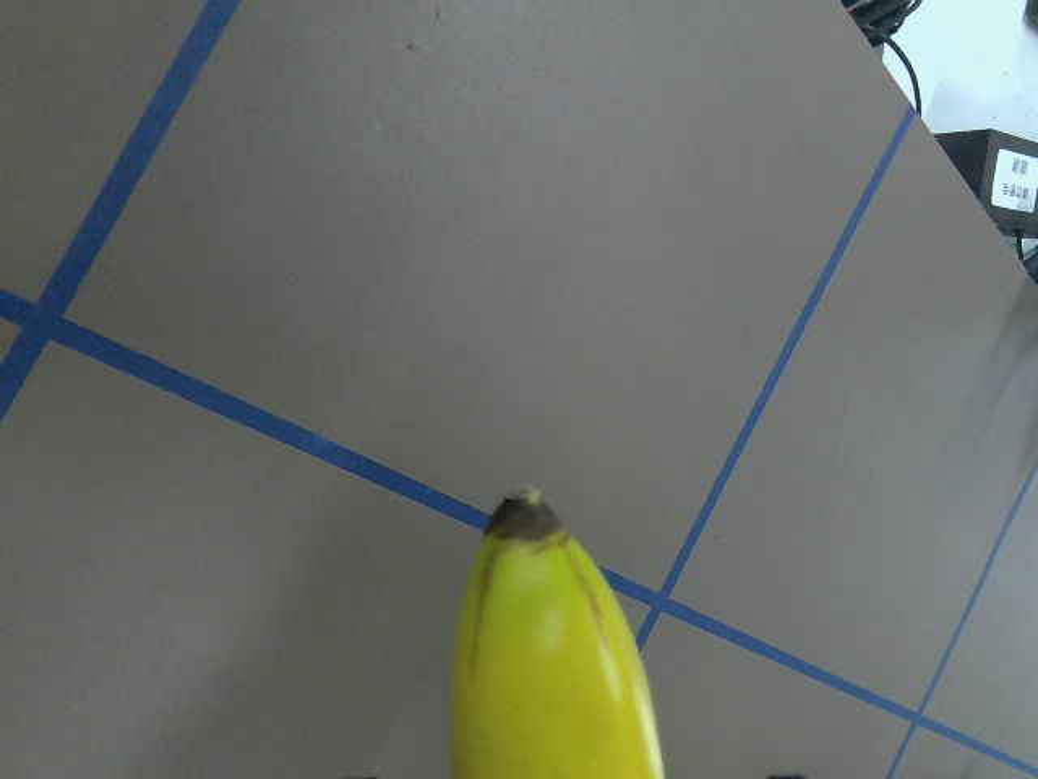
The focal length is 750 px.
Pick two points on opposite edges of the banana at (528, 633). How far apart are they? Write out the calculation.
Real size ≈ 3.8 cm
Edge pixels: (458, 633), (630, 633)
Size in the image = 630 − 458 = 172 px
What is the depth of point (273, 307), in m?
0.343
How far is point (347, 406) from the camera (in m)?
0.371
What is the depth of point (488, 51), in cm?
37.1
